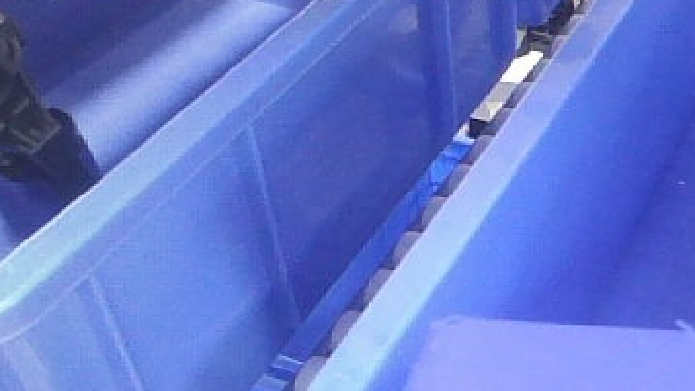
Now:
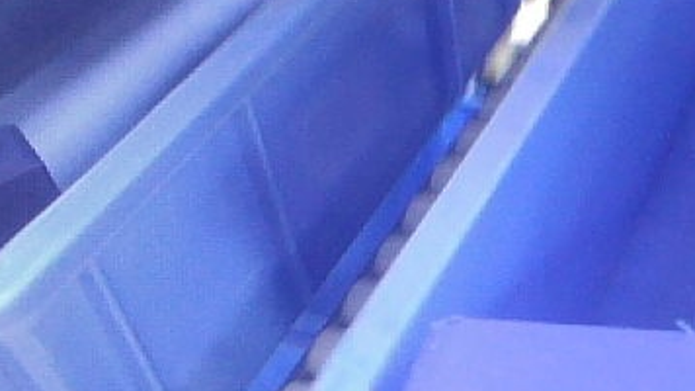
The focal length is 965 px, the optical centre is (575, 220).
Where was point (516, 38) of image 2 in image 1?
[508, 82]
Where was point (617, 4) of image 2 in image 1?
[610, 43]
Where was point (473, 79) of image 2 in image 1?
[465, 122]
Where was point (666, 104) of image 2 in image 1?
[656, 144]
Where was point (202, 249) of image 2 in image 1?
[197, 269]
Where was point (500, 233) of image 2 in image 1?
[491, 257]
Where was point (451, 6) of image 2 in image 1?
[449, 44]
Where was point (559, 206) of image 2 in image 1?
[549, 235]
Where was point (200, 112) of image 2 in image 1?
[202, 134]
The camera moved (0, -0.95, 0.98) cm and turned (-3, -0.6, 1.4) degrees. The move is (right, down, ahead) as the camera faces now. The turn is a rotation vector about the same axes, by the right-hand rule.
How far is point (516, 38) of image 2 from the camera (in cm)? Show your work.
In image 1: (508, 82)
Lens distortion: small
Without the rotation = (508, 82) rotated by (3, 0.6, -1.4) degrees = (514, 32)
Parallax in y = 32 - 38 = -6 px, too small to triangulate
Depth by eye ≈ 67.1 cm
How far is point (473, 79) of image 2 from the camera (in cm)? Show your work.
In image 1: (465, 122)
Lens distortion: small
Without the rotation = (465, 122) rotated by (3, 0.6, -1.4) degrees = (472, 73)
Parallax in y = 73 - 79 = -6 px, too small to triangulate
Depth by eye ≈ 63.2 cm
